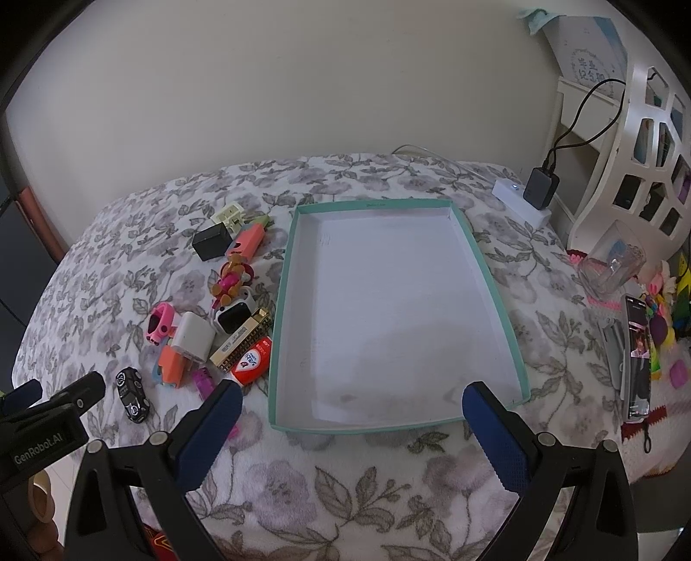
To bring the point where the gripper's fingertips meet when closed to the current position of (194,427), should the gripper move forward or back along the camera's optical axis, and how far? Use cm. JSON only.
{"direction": "back", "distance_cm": 6.0}

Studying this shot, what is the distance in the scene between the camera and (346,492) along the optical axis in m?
0.18

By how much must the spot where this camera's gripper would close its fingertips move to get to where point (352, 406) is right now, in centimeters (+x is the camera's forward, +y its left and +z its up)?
(9.9, -0.1, -5.6)

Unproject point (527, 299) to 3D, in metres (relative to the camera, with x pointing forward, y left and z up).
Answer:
(0.284, -0.226, 0.006)

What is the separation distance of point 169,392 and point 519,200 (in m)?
0.59

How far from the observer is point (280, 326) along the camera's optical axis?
0.26 metres

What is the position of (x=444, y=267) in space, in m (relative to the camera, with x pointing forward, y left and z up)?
(0.314, -0.117, 0.046)

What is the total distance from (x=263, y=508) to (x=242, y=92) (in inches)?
28.34

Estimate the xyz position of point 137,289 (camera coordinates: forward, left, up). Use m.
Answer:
(0.336, 0.354, 0.025)

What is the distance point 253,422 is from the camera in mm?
224

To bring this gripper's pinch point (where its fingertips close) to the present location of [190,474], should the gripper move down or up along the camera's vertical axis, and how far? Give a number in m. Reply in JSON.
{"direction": "down", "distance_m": 0.017}

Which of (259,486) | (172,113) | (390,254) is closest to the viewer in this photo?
(259,486)

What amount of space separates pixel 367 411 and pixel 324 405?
40 mm

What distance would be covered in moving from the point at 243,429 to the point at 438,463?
0.18m

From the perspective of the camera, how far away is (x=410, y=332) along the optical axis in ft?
0.88

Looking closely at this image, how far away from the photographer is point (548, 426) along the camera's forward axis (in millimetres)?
194

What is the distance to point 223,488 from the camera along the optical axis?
0.601 feet

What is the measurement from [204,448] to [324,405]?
16.8 centimetres

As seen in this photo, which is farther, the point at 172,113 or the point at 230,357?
the point at 172,113

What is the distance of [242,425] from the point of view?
0.22 metres

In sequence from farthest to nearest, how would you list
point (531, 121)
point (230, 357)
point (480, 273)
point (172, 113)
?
point (172, 113)
point (531, 121)
point (480, 273)
point (230, 357)

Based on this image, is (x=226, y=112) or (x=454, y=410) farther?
(x=226, y=112)

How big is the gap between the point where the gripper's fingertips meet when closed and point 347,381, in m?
0.12

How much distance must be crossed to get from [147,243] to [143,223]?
0.365ft

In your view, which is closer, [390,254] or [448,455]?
[448,455]

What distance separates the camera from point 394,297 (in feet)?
0.96

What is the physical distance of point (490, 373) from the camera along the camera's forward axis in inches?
9.19
